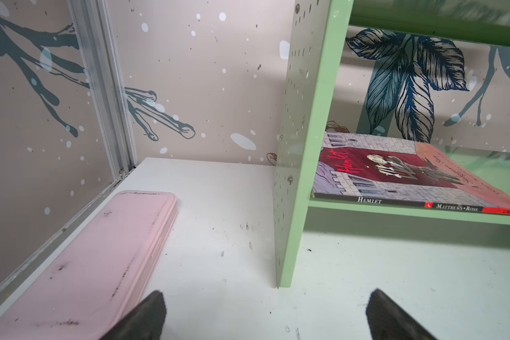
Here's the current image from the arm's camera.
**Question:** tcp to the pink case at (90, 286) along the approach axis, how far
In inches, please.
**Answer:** Looks like 2.7 in.

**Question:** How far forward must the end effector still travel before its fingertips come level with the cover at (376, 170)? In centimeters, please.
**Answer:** Approximately 13.3 cm.

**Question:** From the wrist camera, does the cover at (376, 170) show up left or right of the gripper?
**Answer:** Right.

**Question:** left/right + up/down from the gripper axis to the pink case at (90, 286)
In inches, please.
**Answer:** Move 6.3 in left and 3.1 in down.

